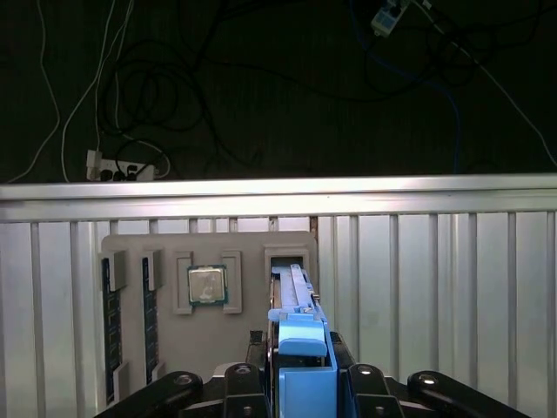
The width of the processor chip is four centimetres.
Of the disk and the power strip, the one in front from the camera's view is the disk.
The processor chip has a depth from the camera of thirty-two centimetres.
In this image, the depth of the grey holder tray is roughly thirty-three centimetres.
